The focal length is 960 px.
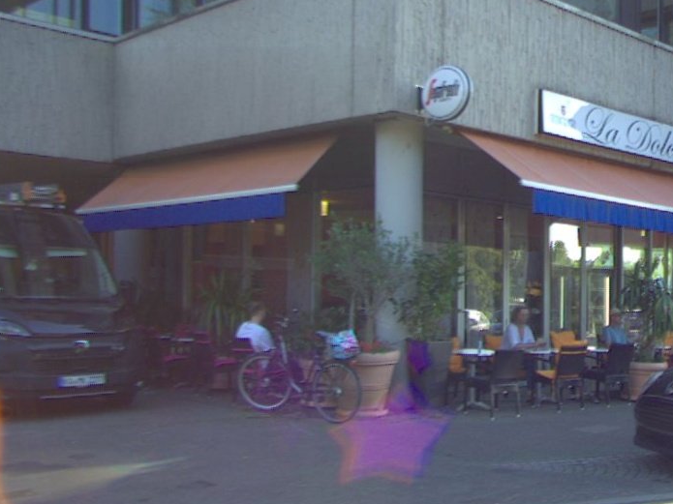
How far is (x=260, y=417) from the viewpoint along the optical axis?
37.3ft

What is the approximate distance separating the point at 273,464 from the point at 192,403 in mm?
4035

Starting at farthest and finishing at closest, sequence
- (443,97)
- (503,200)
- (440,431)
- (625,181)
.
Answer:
(503,200), (625,181), (443,97), (440,431)

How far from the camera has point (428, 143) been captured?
1367 cm

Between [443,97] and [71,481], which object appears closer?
[71,481]

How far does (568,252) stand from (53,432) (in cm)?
1100

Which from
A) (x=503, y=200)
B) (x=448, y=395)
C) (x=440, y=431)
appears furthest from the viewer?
(x=503, y=200)

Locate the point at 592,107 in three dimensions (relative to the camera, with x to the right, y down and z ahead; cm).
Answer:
(369, -205, 1368)

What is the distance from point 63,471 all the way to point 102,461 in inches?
15.6

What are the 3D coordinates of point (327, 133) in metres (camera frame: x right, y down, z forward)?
(-0.07, -1.47, 12.85)

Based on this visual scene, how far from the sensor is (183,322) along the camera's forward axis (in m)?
17.1

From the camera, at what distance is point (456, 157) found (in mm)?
13897

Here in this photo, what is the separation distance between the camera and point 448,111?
11.3 m

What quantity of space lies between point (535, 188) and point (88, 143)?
8.26 m

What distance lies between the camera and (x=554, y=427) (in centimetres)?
1068

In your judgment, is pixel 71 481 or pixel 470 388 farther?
pixel 470 388

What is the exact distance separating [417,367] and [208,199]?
3729 millimetres

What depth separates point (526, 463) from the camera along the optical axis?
29.2 ft

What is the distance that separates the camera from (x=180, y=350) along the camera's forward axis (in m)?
16.2

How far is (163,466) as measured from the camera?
29.1 feet

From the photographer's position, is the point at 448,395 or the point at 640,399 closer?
the point at 640,399

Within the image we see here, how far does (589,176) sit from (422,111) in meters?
2.60

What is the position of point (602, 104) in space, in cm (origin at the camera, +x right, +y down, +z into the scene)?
(389, -211, 1382)
